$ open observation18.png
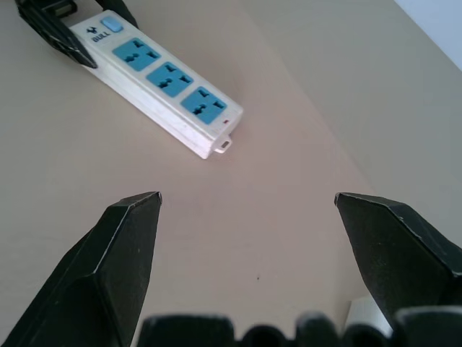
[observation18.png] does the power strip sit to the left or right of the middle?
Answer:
Left
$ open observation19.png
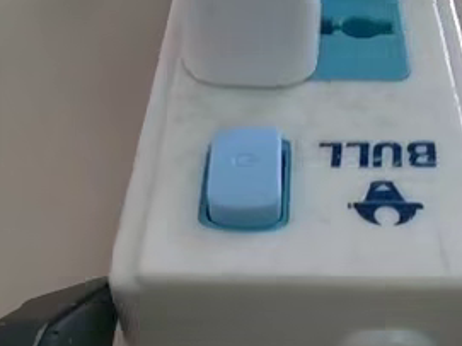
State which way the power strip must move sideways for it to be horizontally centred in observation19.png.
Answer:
Left
